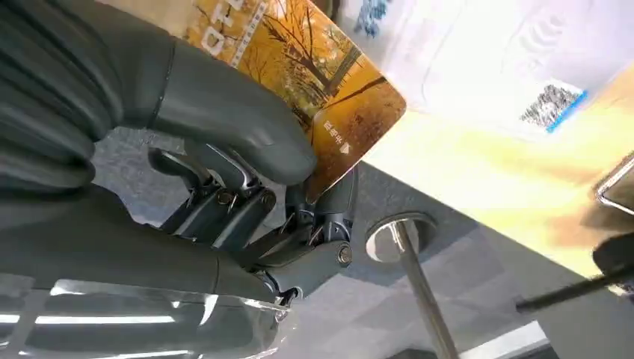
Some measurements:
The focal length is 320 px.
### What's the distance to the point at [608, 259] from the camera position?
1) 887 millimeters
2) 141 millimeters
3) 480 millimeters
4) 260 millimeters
4) 260 millimeters

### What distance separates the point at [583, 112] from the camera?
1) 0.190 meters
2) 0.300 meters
1) 0.190 meters

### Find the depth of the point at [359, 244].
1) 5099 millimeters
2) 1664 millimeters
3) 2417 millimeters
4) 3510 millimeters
2) 1664 millimeters

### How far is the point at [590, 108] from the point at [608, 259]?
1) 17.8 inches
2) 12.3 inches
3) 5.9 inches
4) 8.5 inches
3) 5.9 inches

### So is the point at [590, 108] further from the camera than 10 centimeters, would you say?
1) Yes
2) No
1) Yes

